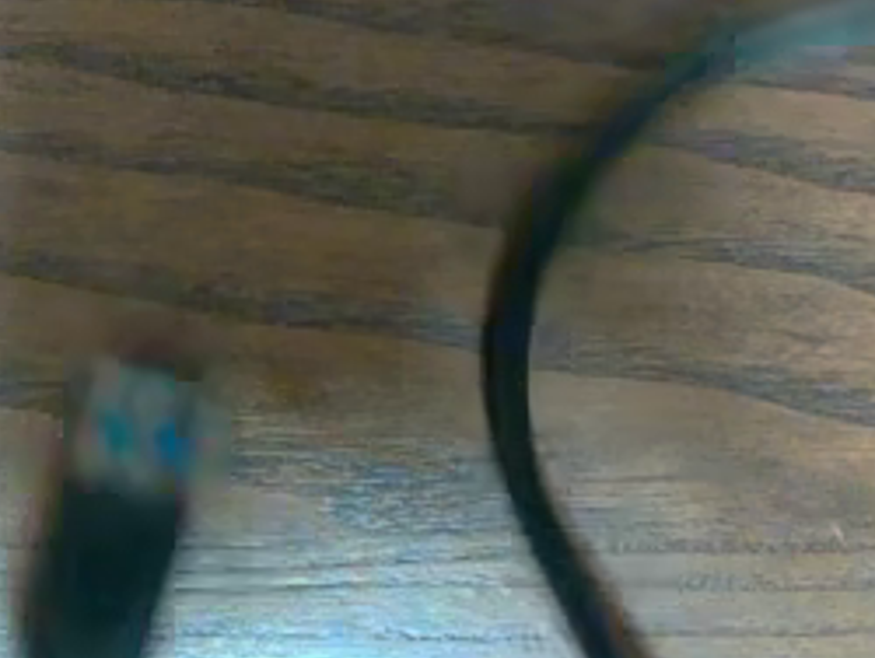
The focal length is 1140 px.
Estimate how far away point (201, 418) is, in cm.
13.1
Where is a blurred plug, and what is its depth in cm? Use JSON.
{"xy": [120, 498], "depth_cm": 13.2}
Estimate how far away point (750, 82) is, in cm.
13.0
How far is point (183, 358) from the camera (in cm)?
13.1
